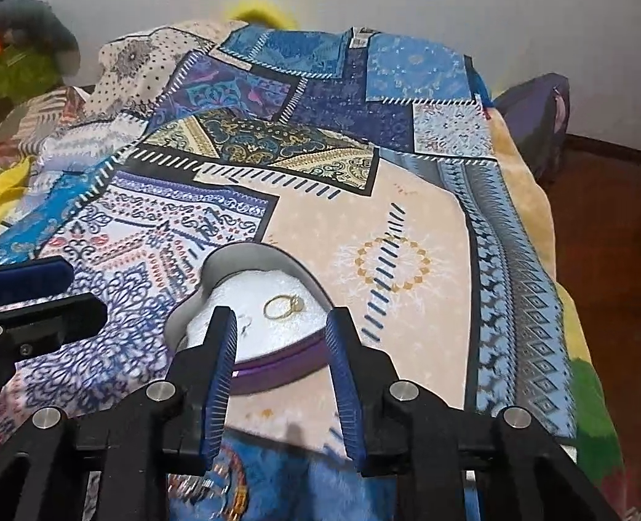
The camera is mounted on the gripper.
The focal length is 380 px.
In camera coordinates, pixel x=312, y=419 has a depth of 7.7 inches.
Along the camera's viewing axis, pixel x=81, y=419 is 2.7 inches out.
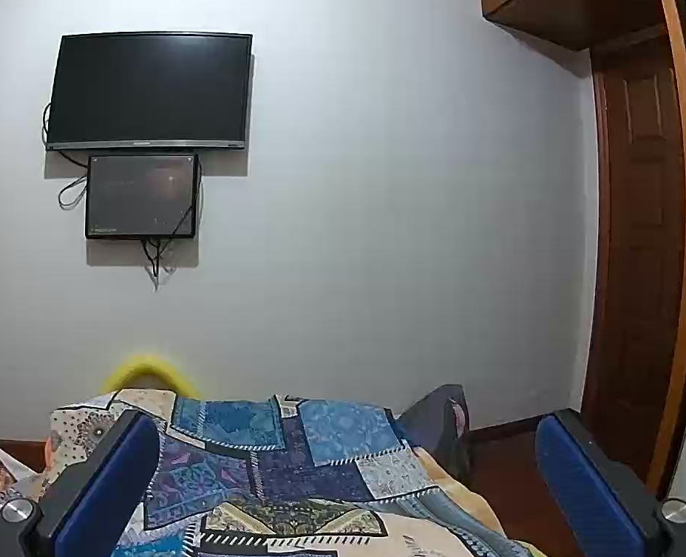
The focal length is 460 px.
In camera coordinates, pixel x=503, y=326 has a depth of 78.3 inches.
Along the camera's viewing axis, pixel x=88, y=270 is 56.2 inches out.
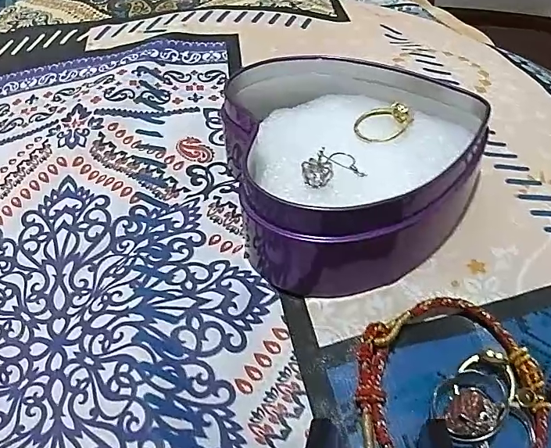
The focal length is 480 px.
In camera coordinates, pixel x=502, y=417 has a depth of 4.5 inches.
Along the camera's viewing axis, pixel x=399, y=316 is 5.4 inches out.
